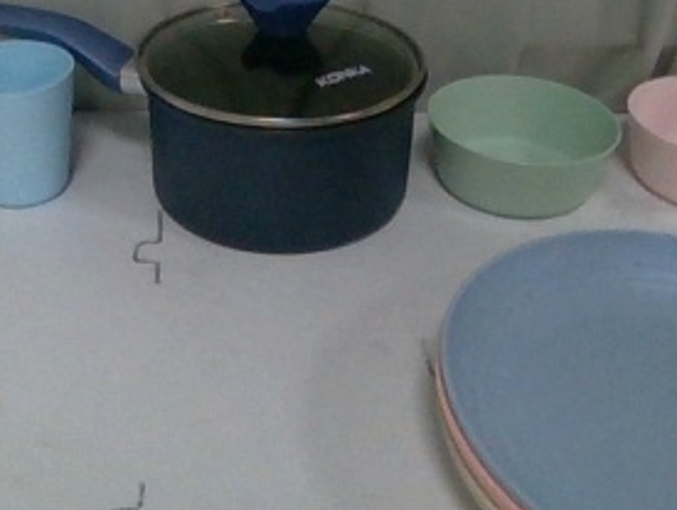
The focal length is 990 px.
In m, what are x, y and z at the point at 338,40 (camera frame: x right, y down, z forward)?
(0.000, -0.125, 0.569)

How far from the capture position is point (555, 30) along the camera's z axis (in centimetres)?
67.4

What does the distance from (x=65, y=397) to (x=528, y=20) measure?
0.396m

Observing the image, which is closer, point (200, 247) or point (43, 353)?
point (43, 353)

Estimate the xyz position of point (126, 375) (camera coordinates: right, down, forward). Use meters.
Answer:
(-0.102, 0.057, 0.471)

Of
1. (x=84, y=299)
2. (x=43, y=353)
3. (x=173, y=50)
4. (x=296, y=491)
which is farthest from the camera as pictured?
(x=173, y=50)

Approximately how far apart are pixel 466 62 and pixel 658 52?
13.2 cm

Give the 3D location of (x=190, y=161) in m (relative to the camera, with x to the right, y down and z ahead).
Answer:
(-0.082, -0.052, 0.535)

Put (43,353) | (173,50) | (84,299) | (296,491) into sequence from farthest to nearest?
(173,50), (84,299), (43,353), (296,491)

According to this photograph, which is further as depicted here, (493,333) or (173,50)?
(173,50)

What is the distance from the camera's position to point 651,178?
25.29 inches

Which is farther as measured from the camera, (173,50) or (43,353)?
(173,50)

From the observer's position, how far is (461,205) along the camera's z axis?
0.622m

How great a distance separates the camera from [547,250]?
513mm

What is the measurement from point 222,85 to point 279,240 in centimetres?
9.2

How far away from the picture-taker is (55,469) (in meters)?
0.421

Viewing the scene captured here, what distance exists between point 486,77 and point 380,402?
11.10 inches

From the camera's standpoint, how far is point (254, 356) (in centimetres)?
48.9

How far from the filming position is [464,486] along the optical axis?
16.94 inches

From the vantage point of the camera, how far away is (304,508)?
414 mm

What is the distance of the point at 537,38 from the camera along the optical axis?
0.675 m

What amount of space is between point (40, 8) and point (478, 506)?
1.289 feet

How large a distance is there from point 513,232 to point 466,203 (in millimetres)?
38
